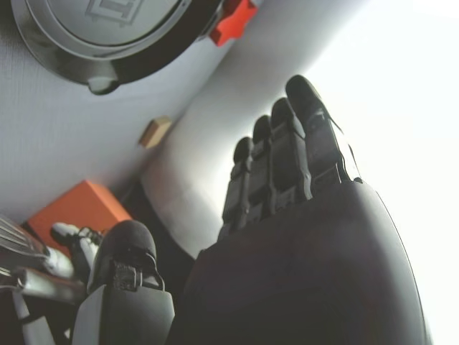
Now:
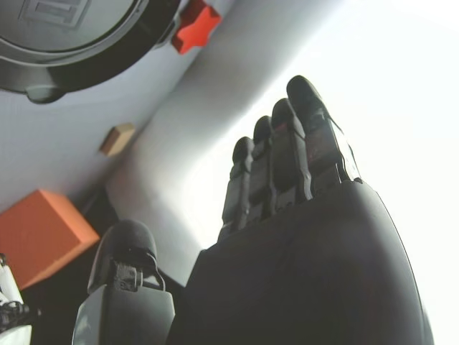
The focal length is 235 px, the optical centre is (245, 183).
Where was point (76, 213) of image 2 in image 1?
[116, 203]
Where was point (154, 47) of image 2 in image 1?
[197, 40]
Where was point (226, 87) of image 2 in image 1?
[259, 78]
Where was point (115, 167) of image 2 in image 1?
[150, 159]
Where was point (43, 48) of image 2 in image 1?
[102, 42]
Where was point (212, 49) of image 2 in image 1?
[246, 40]
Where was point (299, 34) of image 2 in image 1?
[334, 21]
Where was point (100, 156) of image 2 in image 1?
[139, 148]
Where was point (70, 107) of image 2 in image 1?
[118, 100]
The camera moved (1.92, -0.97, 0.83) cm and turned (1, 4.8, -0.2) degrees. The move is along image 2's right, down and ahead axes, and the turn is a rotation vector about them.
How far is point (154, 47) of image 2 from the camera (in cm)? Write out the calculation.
Same point in image 1: (197, 40)
Lens distortion: small
Without the rotation = (197, 40) rotated by (-1, -4.8, 0.2) degrees = (177, 42)
Shift in x = 177 - 154 = 23 px
Pixels from centre = 177 - 245 = -68 px
Depth = (focal length × move right - pixels from centre × move ahead) / shift = (235 × 1.92 - (-68) × 0.83) / 23 = (451.2 - (-56.44)) / 23 = 507.64 / 23 = 22.1 cm
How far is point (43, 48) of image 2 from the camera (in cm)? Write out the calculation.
Same point in image 1: (102, 42)
Lens distortion: too large to triangulate
Estimated depth ≈ 16.3 cm
